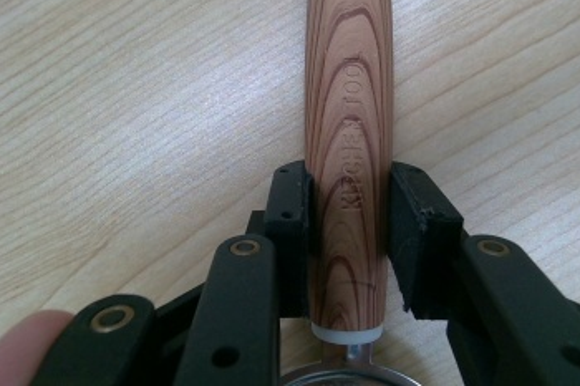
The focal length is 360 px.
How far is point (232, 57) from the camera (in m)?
0.106
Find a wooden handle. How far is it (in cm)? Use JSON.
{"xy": [348, 25], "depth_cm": 8.0}
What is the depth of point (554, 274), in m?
0.113
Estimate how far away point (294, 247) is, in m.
0.073
